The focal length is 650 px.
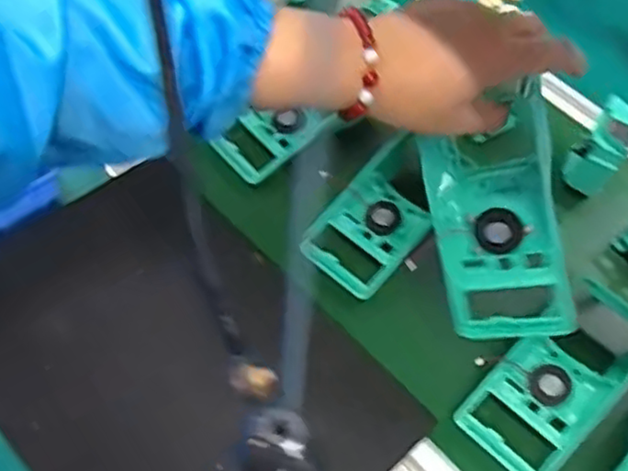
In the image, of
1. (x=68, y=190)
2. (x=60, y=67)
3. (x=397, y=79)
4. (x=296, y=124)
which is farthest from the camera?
(x=296, y=124)

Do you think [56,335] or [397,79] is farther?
[56,335]

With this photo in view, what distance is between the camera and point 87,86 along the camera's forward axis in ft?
1.074

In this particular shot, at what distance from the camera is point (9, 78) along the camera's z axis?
0.974 feet

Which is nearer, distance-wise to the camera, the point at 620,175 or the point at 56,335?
the point at 56,335

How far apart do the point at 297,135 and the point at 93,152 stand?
306 millimetres

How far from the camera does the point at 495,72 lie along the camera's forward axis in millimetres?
420

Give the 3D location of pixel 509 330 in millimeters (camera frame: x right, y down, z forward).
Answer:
(143, 71, 495)

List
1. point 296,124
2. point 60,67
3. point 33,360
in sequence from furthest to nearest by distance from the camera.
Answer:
point 296,124 → point 33,360 → point 60,67

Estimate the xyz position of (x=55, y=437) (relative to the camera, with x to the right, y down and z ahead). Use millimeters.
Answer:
(-195, 153, 469)

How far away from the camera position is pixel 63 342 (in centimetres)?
48.8

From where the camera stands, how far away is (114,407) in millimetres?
485

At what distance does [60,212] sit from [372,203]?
0.285 metres

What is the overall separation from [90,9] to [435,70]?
7.92 inches

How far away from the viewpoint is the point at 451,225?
19.65 inches

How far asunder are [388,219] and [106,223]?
0.844 ft

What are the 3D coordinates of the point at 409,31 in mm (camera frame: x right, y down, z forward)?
(55, -119, 400)

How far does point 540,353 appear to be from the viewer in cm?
56.3

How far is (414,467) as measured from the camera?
0.515 m

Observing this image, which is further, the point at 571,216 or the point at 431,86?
the point at 571,216

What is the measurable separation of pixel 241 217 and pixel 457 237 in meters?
0.230

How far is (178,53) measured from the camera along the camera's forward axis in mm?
343

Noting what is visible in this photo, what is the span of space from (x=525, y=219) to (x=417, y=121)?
0.123 metres
